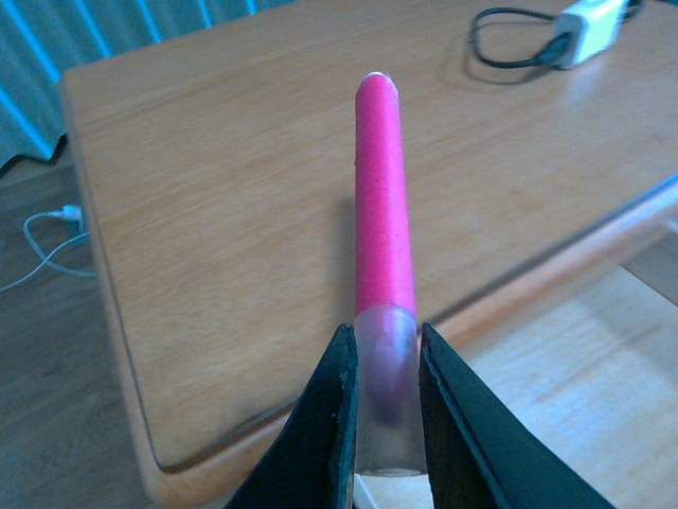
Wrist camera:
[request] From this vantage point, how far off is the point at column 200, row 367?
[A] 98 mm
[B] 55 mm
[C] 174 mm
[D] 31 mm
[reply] C
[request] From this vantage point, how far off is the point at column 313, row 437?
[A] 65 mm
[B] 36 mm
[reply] A
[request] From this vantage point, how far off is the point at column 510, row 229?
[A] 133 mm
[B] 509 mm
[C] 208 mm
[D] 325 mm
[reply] C
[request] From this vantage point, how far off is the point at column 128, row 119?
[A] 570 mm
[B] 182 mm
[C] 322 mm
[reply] C
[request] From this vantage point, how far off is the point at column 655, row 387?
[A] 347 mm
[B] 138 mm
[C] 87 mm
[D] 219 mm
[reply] A
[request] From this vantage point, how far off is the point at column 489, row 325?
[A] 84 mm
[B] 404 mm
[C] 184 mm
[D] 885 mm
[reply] C
